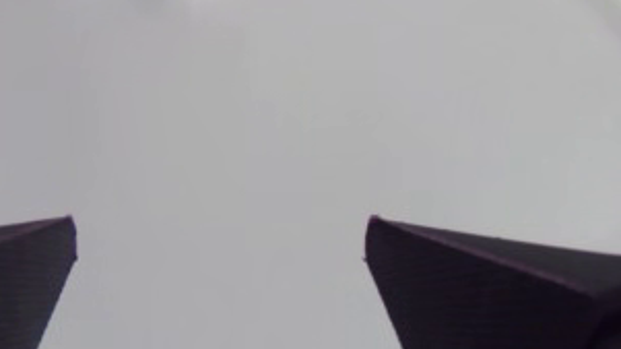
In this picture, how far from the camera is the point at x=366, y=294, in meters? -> about 0.306 m
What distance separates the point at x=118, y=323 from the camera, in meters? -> about 0.258 m
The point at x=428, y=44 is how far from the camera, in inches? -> about 16.4 in
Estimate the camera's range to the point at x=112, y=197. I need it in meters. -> about 0.289 m
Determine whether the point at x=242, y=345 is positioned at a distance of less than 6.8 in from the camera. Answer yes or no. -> no
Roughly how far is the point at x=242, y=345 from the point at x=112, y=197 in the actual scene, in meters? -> about 0.128 m
